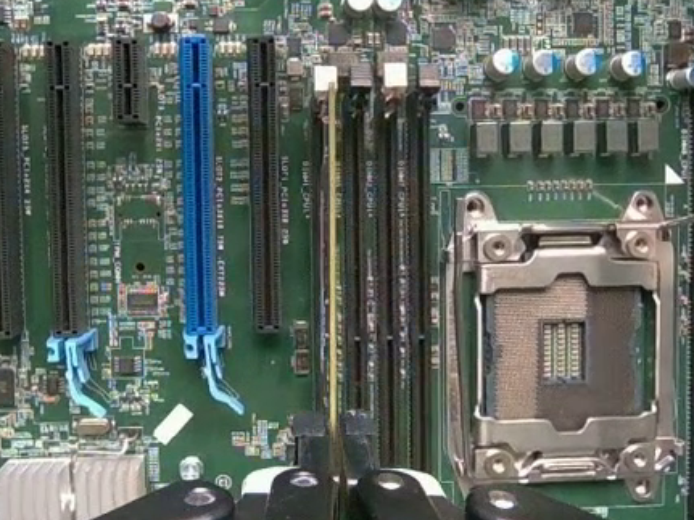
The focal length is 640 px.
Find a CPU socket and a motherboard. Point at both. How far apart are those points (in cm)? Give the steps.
CPU socket: at (561, 342), depth ≈ 20.5 cm
Motherboard: at (284, 165), depth ≈ 20.4 cm
Gap across the image ≈ 10.7 cm
Depth gap = 20.5 − 20.4 = 0.1 cm
Straight-line distance = √(gap across the image² + depth gap²) = √(10.7² + 0.1²) = 10.7 cm
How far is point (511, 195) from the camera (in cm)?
20.6
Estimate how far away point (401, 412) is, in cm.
20.4
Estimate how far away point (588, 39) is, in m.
0.21
